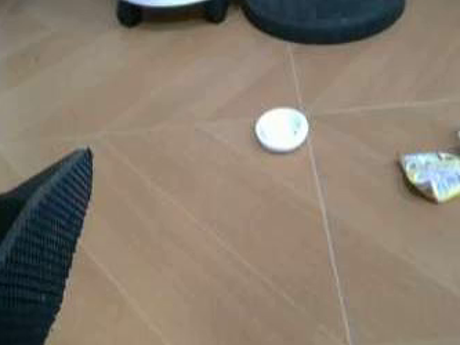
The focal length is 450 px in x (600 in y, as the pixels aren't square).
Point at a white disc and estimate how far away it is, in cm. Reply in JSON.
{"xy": [281, 129], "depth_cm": 80.3}
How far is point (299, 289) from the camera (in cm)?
60.0
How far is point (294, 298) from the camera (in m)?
0.592
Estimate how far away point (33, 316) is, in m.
0.084
